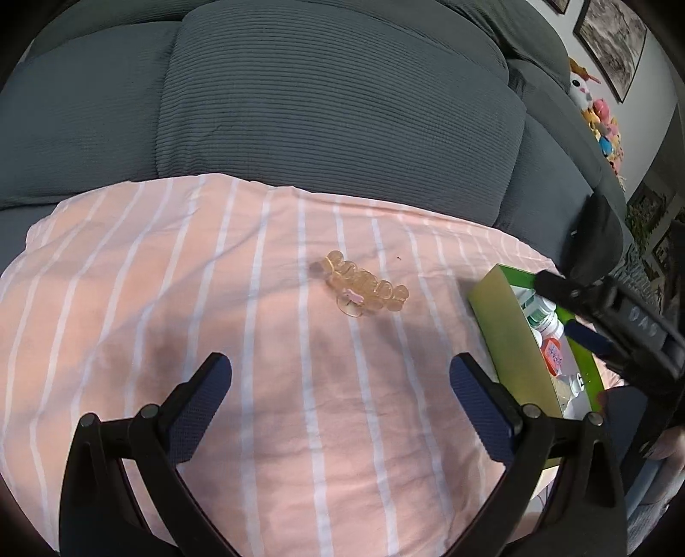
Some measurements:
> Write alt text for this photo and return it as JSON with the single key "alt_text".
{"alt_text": "A gripper's view of a translucent amber item lying on a pink and white striped cloth, with a dark ribbed sofa behind and an open box of containers to the right."}
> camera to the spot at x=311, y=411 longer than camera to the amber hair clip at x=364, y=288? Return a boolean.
false
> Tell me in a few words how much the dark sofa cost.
Can't tell from the photo.
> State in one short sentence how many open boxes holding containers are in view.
There is one open box holding containers.
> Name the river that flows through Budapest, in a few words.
The Danube.
